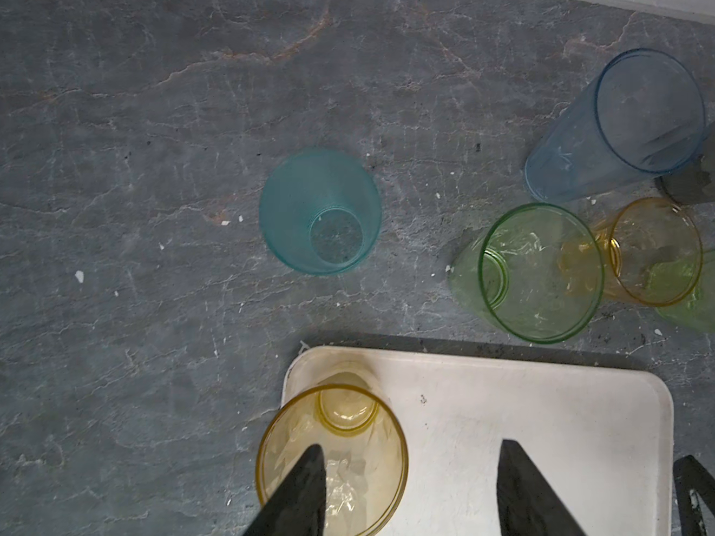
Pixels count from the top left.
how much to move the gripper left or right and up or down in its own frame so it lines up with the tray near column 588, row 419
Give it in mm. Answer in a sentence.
It's 177 mm to the right and 208 mm down in the gripper's frame.
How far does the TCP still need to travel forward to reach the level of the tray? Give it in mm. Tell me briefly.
Approx. 197 mm.
